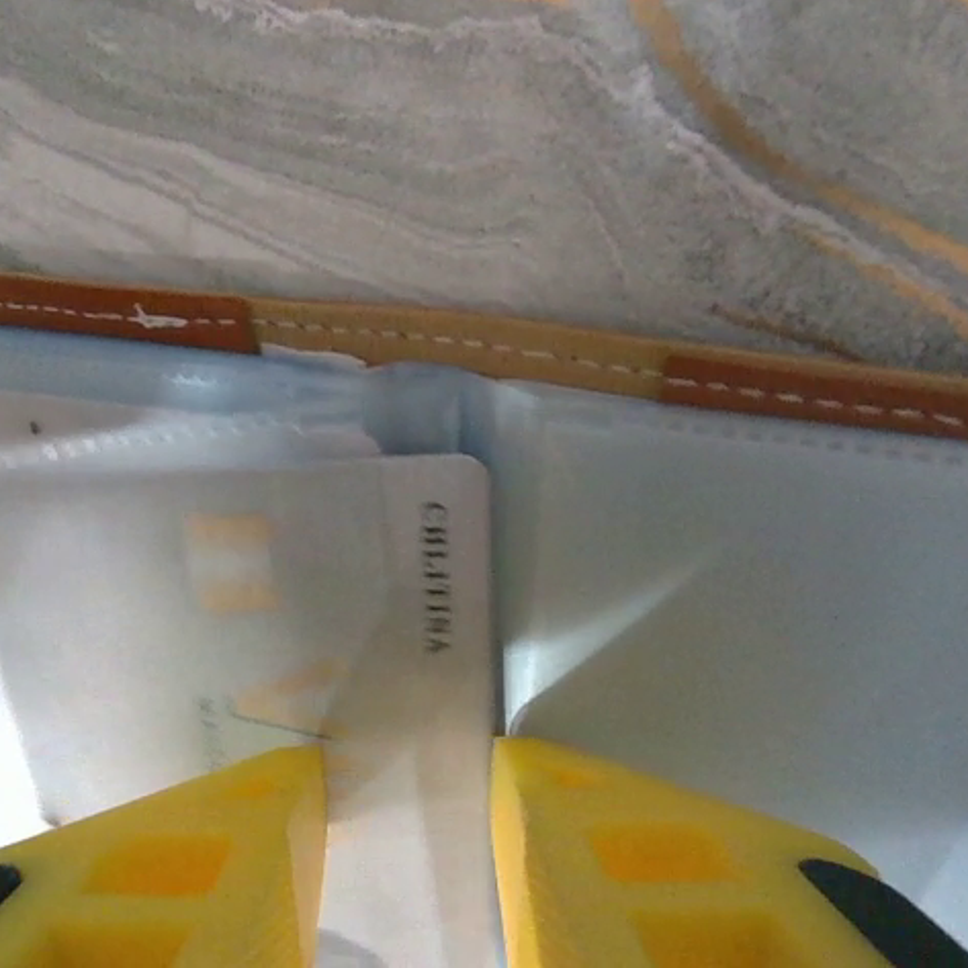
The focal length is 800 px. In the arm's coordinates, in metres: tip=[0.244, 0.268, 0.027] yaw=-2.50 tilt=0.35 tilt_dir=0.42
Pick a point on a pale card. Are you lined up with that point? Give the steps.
Pale card: at (254, 641)
Going straight down, the gripper lands at: (412, 773)
Gap right in the picture ≈ -0.016 m
Gap up in the picture ≈ 0.018 m
Picture right, in the arm's axes = (cos(yaw), sin(yaw)) = (cos(-2.50), sin(-2.50)) = (-0.801, -0.598)
Picture up, in the arm's axes = (-sin(yaw), cos(yaw)) = (0.598, -0.801)
Move = gap right * picture right + gap up * picture up = -0.016 * (-0.801, -0.598) + 0.018 * (0.598, -0.801) = (0.024, -0.005) m
New position = tip + move = (0.244, 0.268) + (0.024, -0.005) = (0.268, 0.263) m
Distance to move = sqrt(0.024^2 + (-0.005)^2) = 0.025 m
Lined up (within 0.02 m)? 0.025 >= 0.02, so no
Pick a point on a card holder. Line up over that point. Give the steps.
Card holder: at (848, 385)
Going straight down, the gripper lands at: (412, 773)
Gap right in the picture ≈ 0.040 m
Gap up in the picture ≈ 0.048 m
Picture right, in the arm's axes = (cos(yaw), sin(yaw)) = (cos(-2.50), sin(-2.50)) = (-0.801, -0.598)
Picture up, in the arm's axes = (-sin(yaw), cos(yaw)) = (0.598, -0.801)
Move = gap right * picture right + gap up * picture up = 0.040 * (-0.801, -0.598) + 0.048 * (0.598, -0.801) = (-0.003, -0.062) m
New position = tip + move = (0.244, 0.268) + (-0.003, -0.062) = (0.241, 0.206) m
Distance to move = sqrt((-0.003)^2 + (-0.062)^2) = 0.062 m
Lined up before moving (within 0.02 m)? 0.062 >= 0.02, so no
